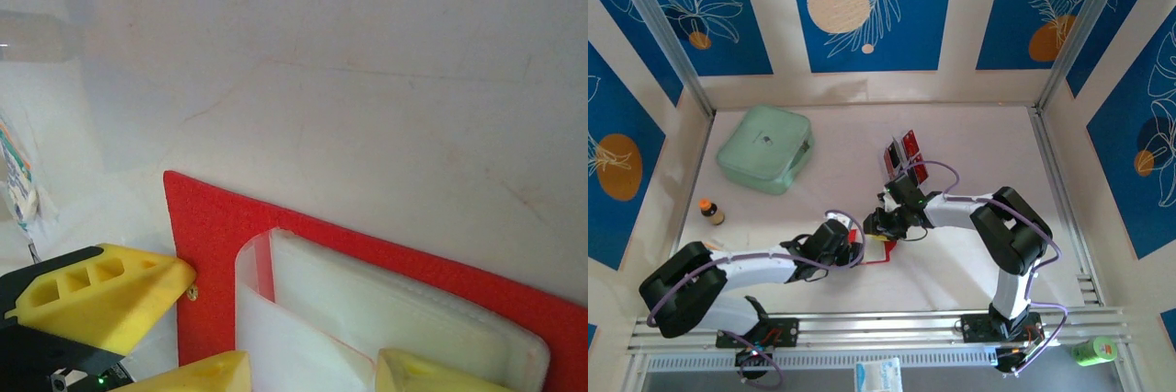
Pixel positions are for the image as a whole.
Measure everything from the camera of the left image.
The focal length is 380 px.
Moving straight along its axis, the tool tip reaches the level of the lifted sleeve leaf near (310,358) after 0.7 in.
Looking down the gripper's axis, the fingertips are behind the red wallet near (202,252) by 2.7 in.
Seen from the wrist camera, the red wallet near (202,252) is offset from the fingertips by 1.8 in to the left.
